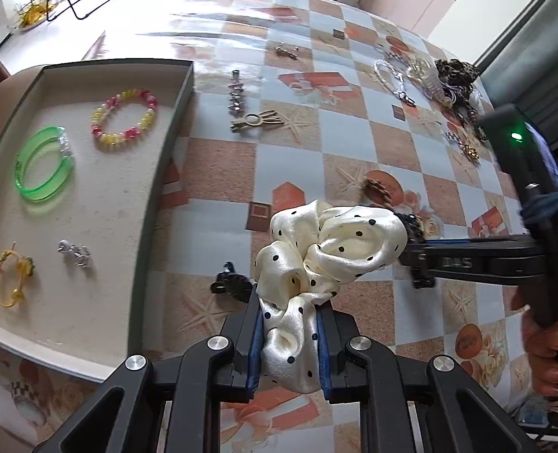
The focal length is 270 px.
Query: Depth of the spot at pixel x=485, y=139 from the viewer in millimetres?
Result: 360 millimeters.
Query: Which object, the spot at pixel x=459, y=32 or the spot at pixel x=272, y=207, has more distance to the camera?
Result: The spot at pixel x=459, y=32.
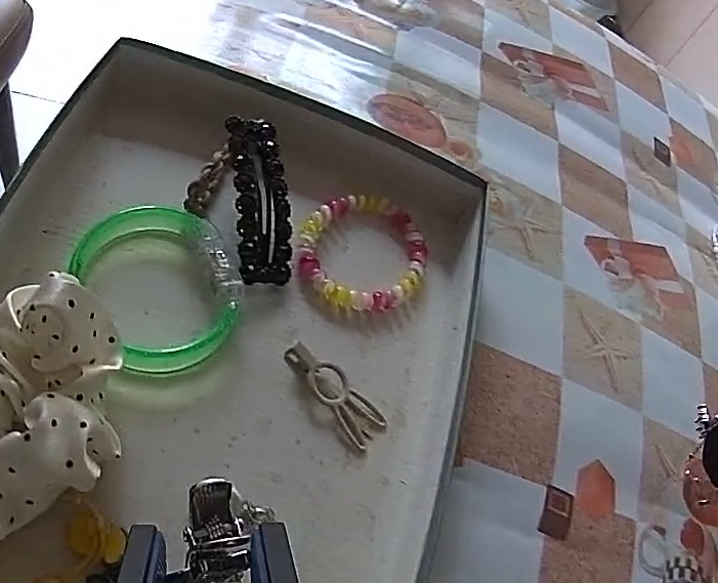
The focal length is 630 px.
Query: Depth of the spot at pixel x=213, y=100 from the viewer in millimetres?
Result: 319 millimeters.
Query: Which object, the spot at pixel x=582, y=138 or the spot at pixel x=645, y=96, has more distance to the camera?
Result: The spot at pixel x=645, y=96.
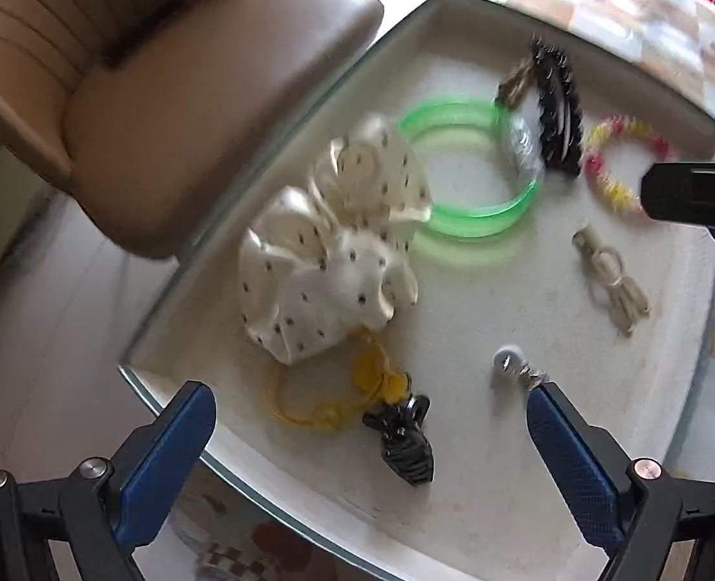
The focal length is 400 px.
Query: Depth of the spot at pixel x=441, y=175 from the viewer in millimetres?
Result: 187 millimeters.
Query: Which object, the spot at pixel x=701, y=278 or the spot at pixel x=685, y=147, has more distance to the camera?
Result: The spot at pixel x=685, y=147.
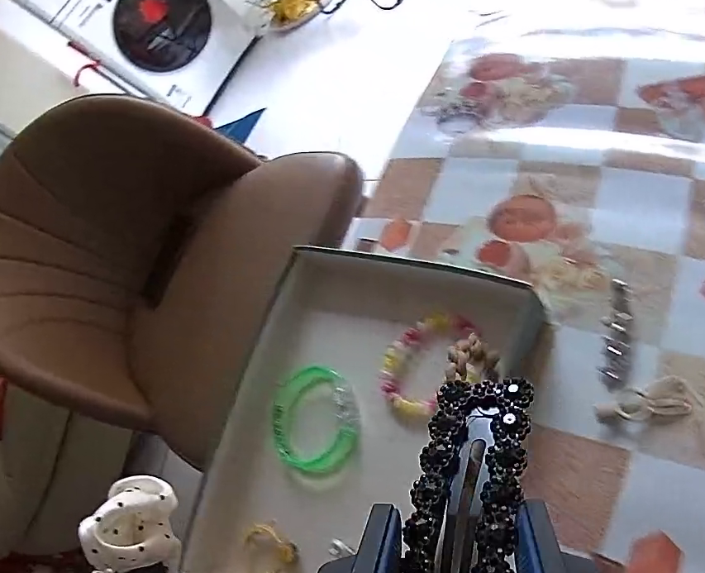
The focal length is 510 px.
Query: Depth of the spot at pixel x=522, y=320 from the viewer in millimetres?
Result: 277 millimeters.
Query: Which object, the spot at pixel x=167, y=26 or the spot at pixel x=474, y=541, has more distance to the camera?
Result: The spot at pixel x=167, y=26.
